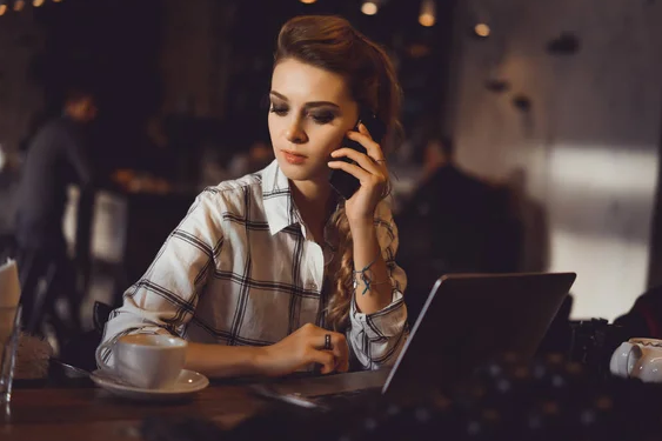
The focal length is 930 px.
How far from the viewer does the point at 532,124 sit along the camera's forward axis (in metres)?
7.23

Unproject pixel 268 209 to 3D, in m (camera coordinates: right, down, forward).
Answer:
(-0.13, -0.02, 1.97)

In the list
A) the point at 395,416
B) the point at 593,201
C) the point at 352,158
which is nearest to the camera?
the point at 395,416

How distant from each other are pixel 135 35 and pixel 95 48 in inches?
21.9

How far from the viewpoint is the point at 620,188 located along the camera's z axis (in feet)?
20.2

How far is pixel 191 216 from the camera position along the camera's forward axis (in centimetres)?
186

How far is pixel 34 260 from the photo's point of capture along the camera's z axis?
533 centimetres

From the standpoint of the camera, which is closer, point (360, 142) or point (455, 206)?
point (360, 142)

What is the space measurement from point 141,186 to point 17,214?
2.13 meters

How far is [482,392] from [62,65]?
9.54m

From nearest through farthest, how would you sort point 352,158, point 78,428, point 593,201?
1. point 78,428
2. point 352,158
3. point 593,201

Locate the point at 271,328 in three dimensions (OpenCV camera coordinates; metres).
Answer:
(-0.13, 0.23, 1.96)

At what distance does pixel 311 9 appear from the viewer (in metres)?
10.7

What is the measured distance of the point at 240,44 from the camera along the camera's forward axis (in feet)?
34.6

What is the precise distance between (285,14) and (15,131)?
3.16 metres

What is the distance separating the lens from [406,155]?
28.3 feet

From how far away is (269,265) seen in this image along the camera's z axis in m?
1.96

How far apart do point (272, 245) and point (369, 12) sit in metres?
3.66

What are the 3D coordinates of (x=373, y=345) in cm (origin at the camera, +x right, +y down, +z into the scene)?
(9, 25, 190)

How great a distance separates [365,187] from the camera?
1861mm

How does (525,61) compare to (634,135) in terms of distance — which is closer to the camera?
(634,135)

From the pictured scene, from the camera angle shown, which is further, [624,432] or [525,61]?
[525,61]

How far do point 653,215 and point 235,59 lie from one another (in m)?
6.01
